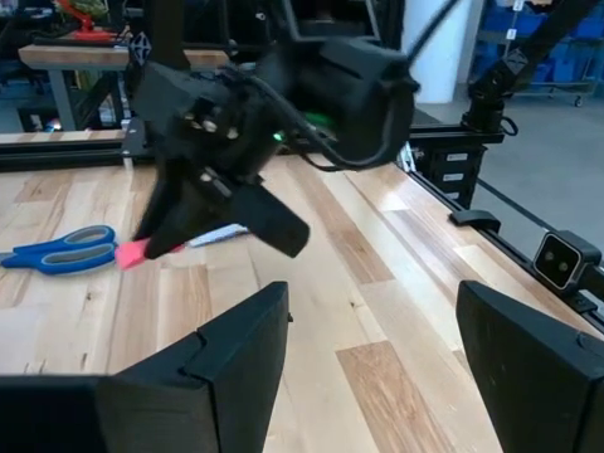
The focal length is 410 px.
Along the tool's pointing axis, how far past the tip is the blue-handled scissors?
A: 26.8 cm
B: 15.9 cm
A: 26.8 cm

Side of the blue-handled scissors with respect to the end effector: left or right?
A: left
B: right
A: left

